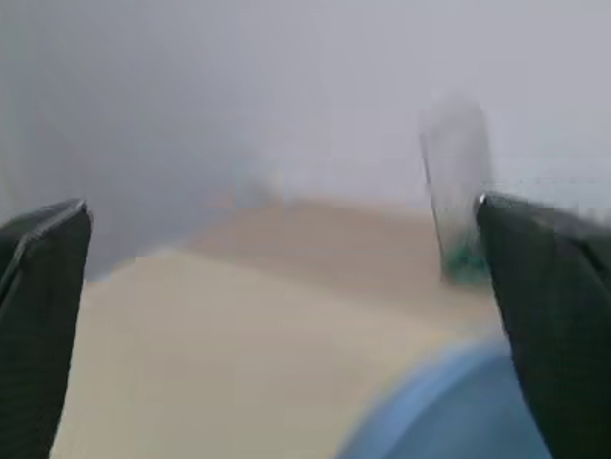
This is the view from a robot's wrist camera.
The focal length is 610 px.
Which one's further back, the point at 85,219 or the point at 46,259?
The point at 85,219
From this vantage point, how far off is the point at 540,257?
8.6 cm
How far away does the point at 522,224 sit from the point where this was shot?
9.3 cm
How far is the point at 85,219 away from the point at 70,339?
2.1 cm
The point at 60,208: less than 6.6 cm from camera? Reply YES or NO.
NO
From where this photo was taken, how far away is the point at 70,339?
8.5 cm
